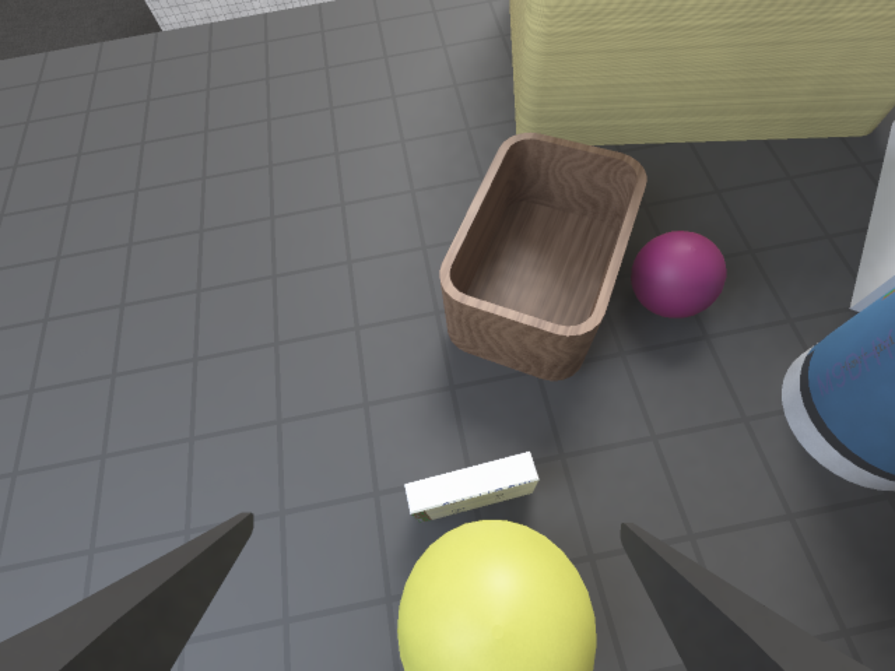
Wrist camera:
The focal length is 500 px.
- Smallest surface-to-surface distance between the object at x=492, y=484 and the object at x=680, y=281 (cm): 9.5
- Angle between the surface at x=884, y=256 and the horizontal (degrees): 90
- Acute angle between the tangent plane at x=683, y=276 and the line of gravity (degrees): 53
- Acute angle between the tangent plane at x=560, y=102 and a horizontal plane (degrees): 90
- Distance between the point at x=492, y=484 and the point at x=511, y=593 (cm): 4.8
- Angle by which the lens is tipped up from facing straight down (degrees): 26
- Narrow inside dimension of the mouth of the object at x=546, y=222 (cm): 6.3
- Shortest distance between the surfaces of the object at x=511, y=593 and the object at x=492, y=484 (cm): 0.9
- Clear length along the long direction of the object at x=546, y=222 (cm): 9.4
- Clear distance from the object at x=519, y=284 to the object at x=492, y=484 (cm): 4.4
